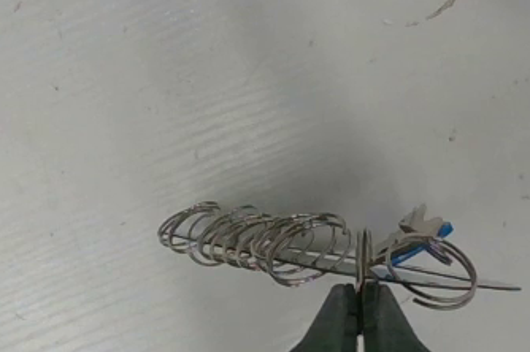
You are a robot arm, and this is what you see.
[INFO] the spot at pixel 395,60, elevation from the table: 0 inches
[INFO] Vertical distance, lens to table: 12 inches
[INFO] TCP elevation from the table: 6 inches
